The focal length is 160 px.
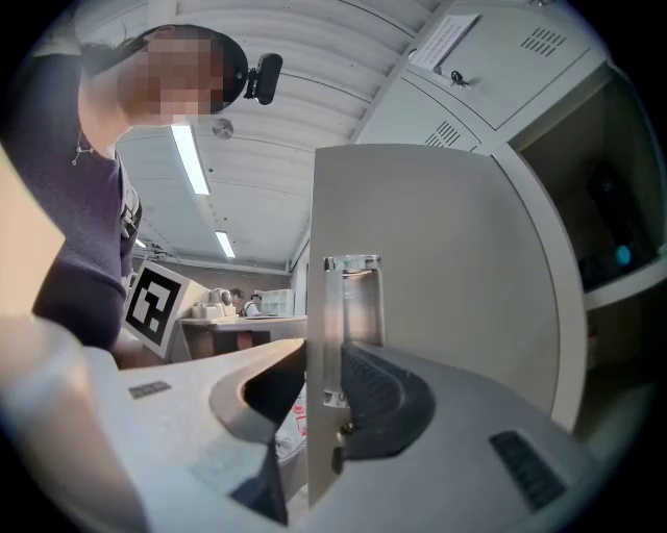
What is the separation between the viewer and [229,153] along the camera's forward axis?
4.649 feet

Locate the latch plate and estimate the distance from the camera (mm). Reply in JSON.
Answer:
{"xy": [354, 297], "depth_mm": 108}

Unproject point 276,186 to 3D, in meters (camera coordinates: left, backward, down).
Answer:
(0.687, -1.994, -1.093)

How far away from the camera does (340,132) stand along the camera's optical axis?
1.312 meters

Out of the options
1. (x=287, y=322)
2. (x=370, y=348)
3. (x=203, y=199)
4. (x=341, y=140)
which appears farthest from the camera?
(x=203, y=199)

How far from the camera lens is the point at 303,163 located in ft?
5.483

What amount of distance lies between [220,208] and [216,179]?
0.667 metres

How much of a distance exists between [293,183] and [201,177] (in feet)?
3.686

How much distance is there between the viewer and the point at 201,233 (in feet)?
9.408

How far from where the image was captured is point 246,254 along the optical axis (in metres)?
4.065

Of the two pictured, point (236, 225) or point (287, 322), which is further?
point (236, 225)

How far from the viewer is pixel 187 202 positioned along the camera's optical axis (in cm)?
199.8

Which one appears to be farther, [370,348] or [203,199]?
[203,199]

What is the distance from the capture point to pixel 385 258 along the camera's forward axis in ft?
0.353

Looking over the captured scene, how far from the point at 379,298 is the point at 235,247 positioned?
4246 millimetres

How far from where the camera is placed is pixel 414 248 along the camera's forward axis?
0.105m

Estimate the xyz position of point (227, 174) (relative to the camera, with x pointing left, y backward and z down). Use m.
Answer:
(1.286, -1.687, -1.194)

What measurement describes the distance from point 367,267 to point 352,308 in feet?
0.102
